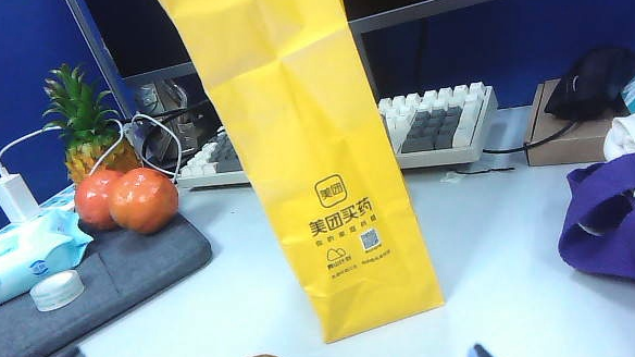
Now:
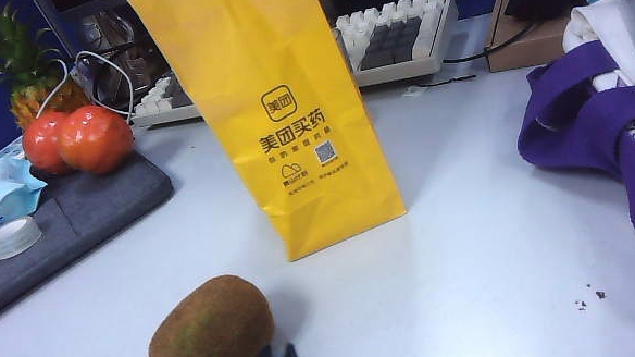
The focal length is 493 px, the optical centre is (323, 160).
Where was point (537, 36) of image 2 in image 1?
[577, 136]
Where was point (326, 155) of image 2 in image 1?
[370, 242]
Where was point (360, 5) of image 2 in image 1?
[402, 90]
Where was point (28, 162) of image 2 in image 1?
[77, 216]
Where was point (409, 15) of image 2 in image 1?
[450, 104]
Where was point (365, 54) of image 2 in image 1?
[406, 138]
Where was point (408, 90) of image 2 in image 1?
[446, 176]
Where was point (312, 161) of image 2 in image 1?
[357, 247]
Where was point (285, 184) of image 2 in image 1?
[329, 267]
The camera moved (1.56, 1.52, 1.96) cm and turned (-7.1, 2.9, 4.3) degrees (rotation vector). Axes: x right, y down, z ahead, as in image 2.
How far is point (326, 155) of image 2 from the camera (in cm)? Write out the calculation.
Match in image 1: (370, 242)
Lens distortion: small
Corrected for the turn = (370, 242) rotated by (7.1, -2.9, -4.3) degrees = (348, 177)
Disparity in x = 348 - 326 = 22 px
Pixels from centre = 348 - 323 = 25 px
Depth = (focal length * move right - pixels from centre * move ahead) / disparity = (493 * 1.56 - 25 * 1.96) / 22 = (769.08 - 49) / 22 = 720.08 / 22 = 32.7 cm
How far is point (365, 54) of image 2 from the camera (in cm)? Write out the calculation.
Match in image 1: (406, 138)
Lens distortion: small
Corrected for the turn = (406, 138) rotated by (7.1, -2.9, -4.3) degrees = (377, 71)
Disparity in y = 71 - 54 = 17 px
Pixels from centre = 71 - 160 = -89 px
Depth = (focal length * move down - pixels from centre * move ahead) / disparity = (493 * 1.52 - (-89) * 1.96) / 17 = (749.36 - (-174.44)) / 17 = 923.8 / 17 = 54.3 cm
